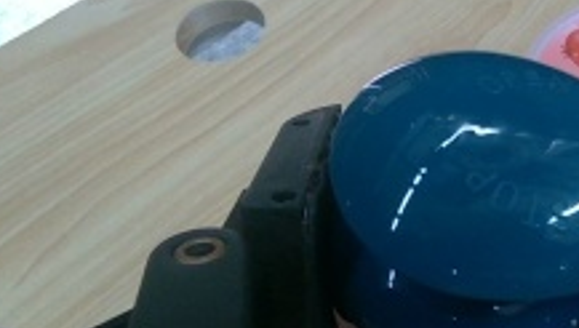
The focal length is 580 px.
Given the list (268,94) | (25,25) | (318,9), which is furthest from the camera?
(25,25)

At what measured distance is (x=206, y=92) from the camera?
30.9cm

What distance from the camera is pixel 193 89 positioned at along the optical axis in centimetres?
31.2

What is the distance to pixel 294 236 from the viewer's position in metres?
0.078

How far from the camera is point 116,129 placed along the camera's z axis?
0.306 meters

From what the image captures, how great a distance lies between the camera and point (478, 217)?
0.223 feet

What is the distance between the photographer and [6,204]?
0.294m

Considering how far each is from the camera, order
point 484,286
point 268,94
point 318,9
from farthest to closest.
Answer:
point 318,9, point 268,94, point 484,286

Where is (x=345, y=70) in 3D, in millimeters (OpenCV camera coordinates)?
(30, -48, 299)

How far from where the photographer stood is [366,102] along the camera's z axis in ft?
0.268

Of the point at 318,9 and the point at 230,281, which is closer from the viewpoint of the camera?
the point at 230,281

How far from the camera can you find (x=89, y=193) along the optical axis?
28.7 centimetres

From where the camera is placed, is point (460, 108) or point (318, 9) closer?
point (460, 108)

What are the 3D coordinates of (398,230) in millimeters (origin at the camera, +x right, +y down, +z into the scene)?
(14, 8, 71)

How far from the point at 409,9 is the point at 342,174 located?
259 mm

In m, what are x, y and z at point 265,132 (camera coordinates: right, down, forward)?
(-0.010, -0.016, 0.287)

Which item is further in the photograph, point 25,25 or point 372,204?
point 25,25

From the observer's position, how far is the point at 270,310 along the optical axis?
3.21 inches

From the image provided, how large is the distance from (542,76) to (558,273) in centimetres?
2.8

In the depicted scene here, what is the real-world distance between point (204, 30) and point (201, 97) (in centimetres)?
5.7

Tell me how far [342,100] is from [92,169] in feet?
0.403

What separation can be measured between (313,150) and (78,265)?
20.2cm

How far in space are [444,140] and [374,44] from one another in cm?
24.2
